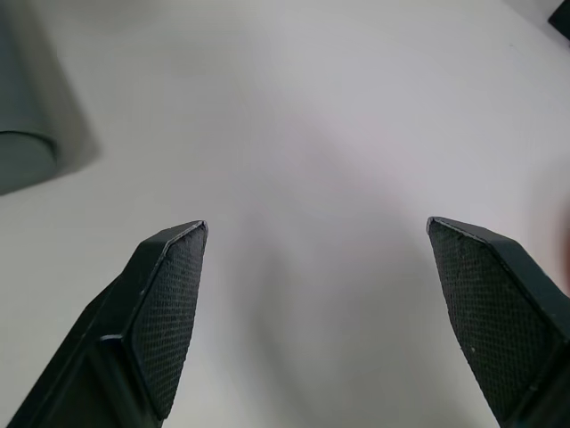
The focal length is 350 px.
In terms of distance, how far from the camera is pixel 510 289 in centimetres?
6.4

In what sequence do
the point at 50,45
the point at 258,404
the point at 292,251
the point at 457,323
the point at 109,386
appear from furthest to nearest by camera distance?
1. the point at 50,45
2. the point at 292,251
3. the point at 258,404
4. the point at 457,323
5. the point at 109,386

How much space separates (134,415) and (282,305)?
3.74 inches

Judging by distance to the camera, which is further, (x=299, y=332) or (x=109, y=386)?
(x=299, y=332)

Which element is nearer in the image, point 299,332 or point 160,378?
point 160,378

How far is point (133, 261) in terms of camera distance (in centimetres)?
6.9

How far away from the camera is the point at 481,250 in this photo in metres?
0.074

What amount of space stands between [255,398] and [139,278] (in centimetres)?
8.5

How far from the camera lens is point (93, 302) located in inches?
2.42

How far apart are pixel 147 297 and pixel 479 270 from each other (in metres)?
0.067

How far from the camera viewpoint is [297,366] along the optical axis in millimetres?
140

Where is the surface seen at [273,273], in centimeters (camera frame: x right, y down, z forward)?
(-0.4, 2.8, 15.9)

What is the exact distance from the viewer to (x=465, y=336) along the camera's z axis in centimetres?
8.0

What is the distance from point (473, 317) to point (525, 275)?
0.017 m

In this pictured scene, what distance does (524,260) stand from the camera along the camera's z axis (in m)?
0.067

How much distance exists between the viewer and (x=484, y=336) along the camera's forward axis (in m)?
0.072

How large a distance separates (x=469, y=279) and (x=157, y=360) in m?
0.068

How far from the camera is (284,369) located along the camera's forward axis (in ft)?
0.452

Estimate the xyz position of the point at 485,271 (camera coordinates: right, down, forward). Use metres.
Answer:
(0.042, 0.012, 0.072)

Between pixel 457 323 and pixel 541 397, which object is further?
pixel 457 323

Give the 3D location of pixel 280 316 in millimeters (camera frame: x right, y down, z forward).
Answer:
(-1, 45, 150)

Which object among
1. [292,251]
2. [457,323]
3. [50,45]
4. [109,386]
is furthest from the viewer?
[50,45]

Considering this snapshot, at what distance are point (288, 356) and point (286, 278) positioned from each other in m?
0.034
